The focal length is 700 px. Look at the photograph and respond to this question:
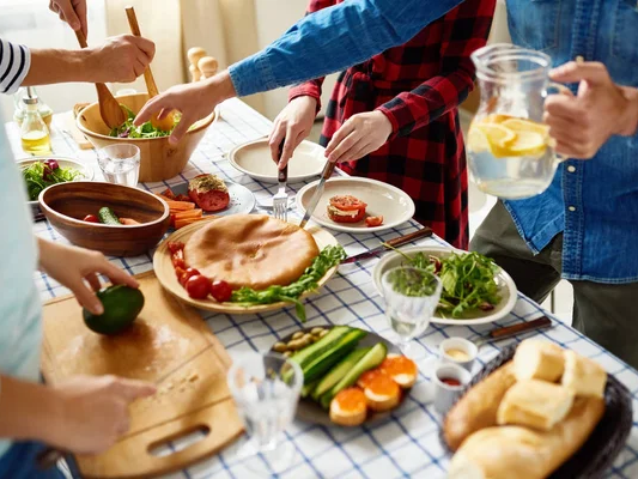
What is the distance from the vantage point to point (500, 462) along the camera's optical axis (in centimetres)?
90

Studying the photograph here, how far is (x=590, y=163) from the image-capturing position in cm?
148

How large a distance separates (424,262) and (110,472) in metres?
0.77

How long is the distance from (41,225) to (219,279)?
56 centimetres

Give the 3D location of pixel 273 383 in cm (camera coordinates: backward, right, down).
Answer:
(-103, -7, 21)

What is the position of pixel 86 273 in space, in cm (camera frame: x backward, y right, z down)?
(-120, -40, 6)

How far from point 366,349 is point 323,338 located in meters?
0.08

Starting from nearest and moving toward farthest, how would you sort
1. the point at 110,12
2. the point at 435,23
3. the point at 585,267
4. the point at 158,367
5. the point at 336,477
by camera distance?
the point at 336,477 < the point at 158,367 < the point at 585,267 < the point at 435,23 < the point at 110,12

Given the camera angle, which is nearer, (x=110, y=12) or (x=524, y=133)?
(x=524, y=133)

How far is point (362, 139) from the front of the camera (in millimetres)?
1707

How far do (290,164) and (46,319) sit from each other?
896 mm

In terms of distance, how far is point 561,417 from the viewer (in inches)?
37.7

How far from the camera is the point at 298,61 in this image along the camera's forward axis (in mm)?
1718

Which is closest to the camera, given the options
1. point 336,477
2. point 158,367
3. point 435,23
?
point 336,477

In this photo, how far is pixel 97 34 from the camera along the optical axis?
10.9 feet

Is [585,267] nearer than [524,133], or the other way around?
[524,133]

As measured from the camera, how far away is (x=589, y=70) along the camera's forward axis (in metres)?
1.07

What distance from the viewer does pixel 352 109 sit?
2.10 meters

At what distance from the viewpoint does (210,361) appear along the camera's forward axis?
121 cm

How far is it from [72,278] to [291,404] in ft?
1.45

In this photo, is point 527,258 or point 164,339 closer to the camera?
point 164,339

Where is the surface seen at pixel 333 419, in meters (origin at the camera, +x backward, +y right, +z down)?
(-1.07, 0.02, 0.28)

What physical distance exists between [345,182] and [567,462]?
1.01 m
